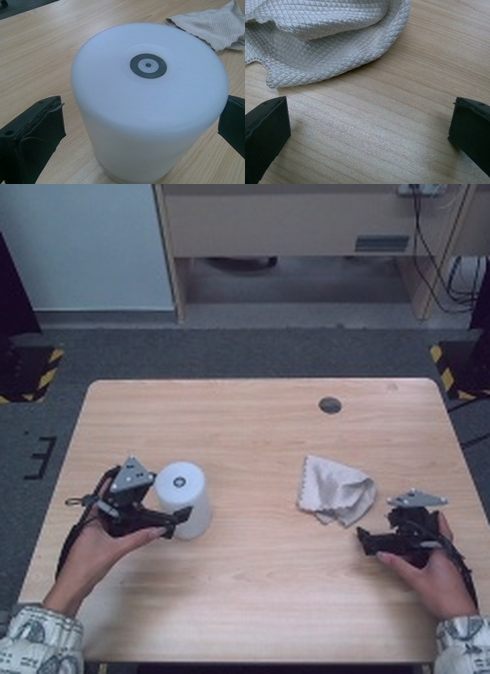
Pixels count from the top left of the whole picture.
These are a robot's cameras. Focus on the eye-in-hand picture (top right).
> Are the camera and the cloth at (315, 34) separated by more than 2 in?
Yes
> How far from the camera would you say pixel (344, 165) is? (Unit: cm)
8.9 cm
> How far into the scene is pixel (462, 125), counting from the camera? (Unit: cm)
8.1 cm
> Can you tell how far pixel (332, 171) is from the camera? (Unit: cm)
8.7 cm
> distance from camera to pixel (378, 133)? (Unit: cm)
9.8 cm
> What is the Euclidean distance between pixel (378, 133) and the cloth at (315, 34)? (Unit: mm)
69 mm
